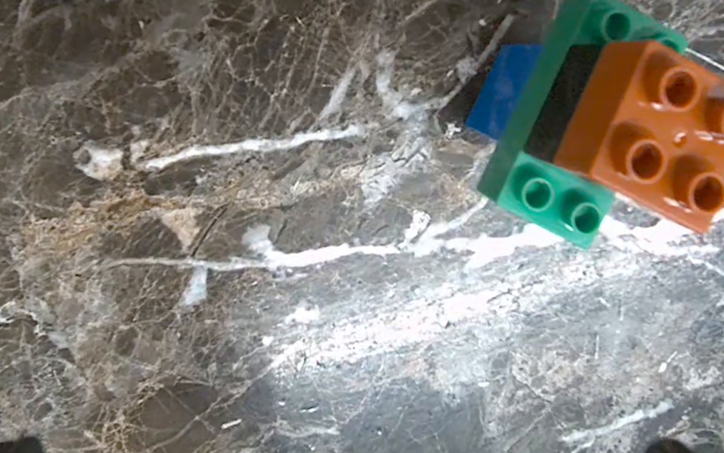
Estimate the distance from the camera to the point at <619, 202>.

24.8 centimeters.

Estimate the distance from the camera to the point at <508, 184>.

18.0 centimeters.

Estimate the distance from the camera to the point at <682, 267>.

25.7 centimeters.

